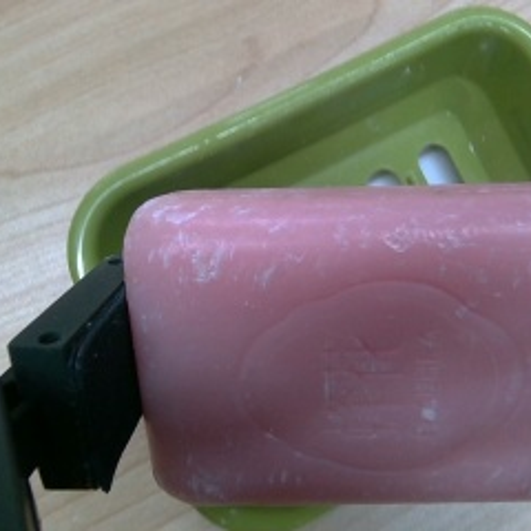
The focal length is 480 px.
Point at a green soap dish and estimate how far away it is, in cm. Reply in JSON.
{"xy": [452, 102], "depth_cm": 13.2}
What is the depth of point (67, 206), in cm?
14.3
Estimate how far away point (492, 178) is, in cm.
13.8
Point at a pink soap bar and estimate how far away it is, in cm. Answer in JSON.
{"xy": [381, 326], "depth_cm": 7.1}
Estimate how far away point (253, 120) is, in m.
0.108
